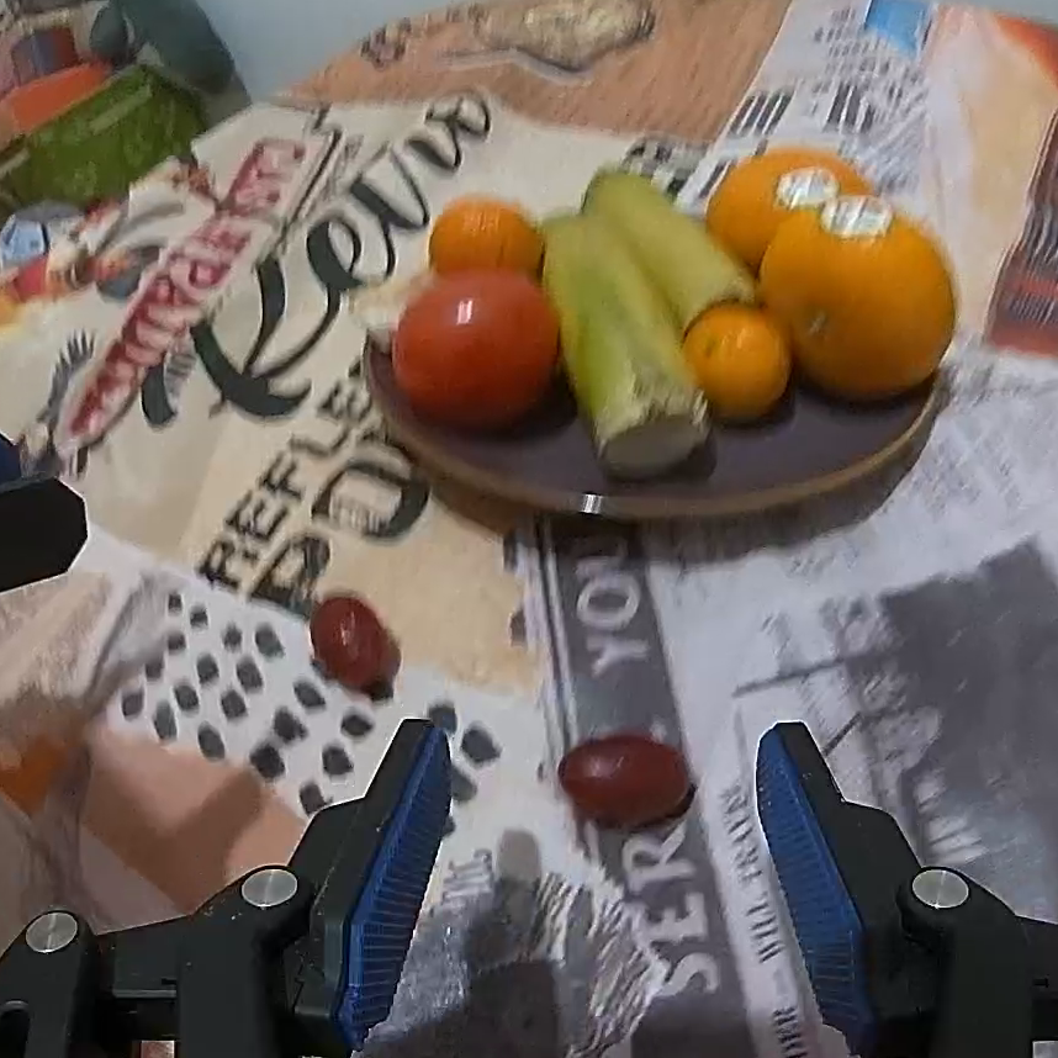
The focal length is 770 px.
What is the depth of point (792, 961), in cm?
13.8
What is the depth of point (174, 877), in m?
0.155
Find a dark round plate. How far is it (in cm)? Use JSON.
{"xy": [815, 445], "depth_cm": 21.1}
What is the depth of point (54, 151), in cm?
96.9
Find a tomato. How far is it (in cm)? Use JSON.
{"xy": [480, 339], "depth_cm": 20.1}
